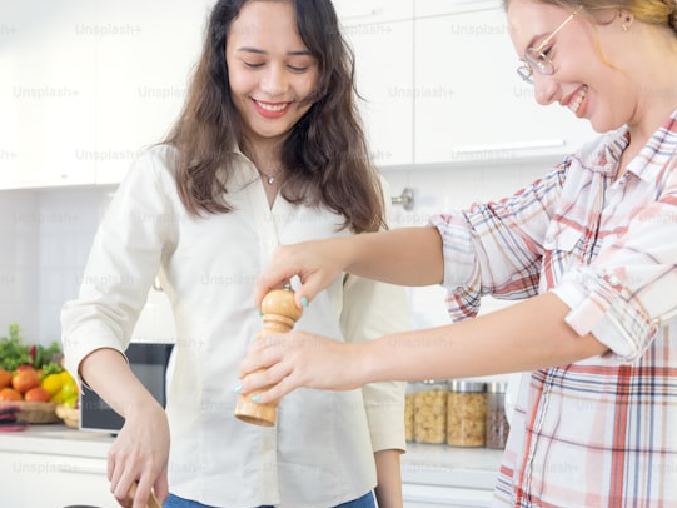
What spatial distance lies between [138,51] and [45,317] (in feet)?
3.78

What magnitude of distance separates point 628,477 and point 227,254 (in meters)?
0.64

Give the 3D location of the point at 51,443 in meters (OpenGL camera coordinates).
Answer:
(-0.86, -0.57, -3.43)

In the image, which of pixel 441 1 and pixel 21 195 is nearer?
pixel 441 1

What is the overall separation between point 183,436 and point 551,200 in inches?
23.9

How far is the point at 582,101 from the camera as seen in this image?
4.72 ft

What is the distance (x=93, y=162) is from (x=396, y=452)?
2.33 meters

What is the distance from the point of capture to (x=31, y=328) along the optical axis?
169 inches

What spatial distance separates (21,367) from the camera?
3939 mm

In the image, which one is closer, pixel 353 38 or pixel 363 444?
pixel 363 444

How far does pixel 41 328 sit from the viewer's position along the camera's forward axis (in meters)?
4.30

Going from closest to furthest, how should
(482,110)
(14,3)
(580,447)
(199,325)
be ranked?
(580,447) < (199,325) < (482,110) < (14,3)

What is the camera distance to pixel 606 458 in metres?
1.33

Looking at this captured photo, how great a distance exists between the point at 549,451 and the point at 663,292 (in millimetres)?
291

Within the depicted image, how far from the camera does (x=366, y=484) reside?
1.66 metres

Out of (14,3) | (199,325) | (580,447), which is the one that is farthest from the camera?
(14,3)

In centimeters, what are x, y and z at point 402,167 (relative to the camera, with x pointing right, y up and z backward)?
(18, 25, -336)

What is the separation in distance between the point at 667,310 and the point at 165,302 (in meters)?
2.57

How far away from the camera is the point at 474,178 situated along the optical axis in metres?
3.47

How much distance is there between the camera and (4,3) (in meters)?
4.02

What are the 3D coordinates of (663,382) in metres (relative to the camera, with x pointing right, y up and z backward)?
(0.36, -0.14, -1.31)

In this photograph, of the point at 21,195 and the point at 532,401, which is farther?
the point at 21,195

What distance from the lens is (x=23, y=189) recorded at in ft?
13.6
